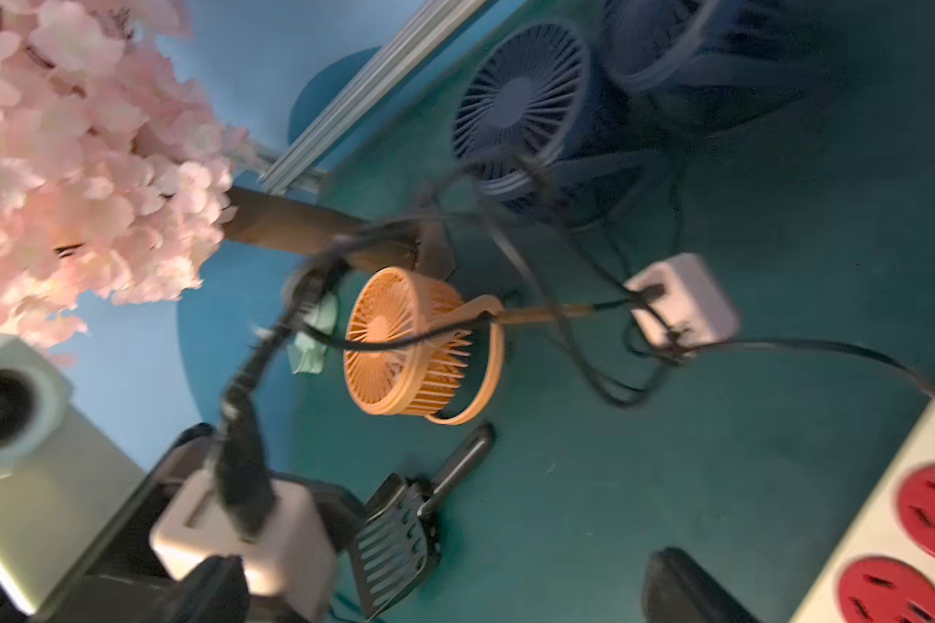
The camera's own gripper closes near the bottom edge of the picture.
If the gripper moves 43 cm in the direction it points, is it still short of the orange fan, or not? no
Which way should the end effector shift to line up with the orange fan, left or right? Easy: left.
